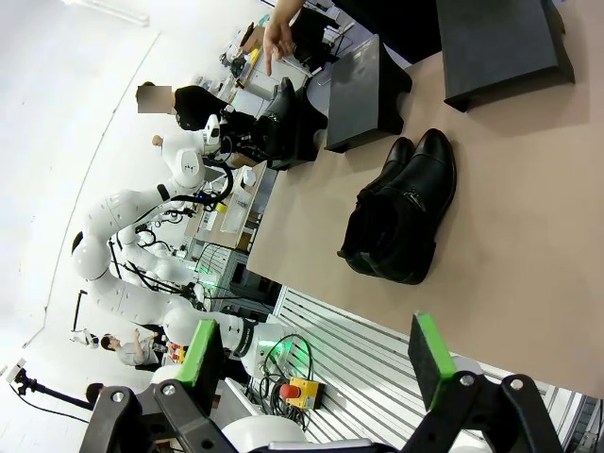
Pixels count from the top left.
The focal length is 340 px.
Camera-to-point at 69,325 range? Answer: 13.0 ft
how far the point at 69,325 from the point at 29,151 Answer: 8.4 ft
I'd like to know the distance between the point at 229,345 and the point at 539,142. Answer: 3.1 ft
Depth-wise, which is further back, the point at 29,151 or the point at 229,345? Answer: The point at 29,151
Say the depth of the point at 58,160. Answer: 12.7 ft
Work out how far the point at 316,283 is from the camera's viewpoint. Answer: 2.6 ft
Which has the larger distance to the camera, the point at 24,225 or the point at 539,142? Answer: The point at 24,225
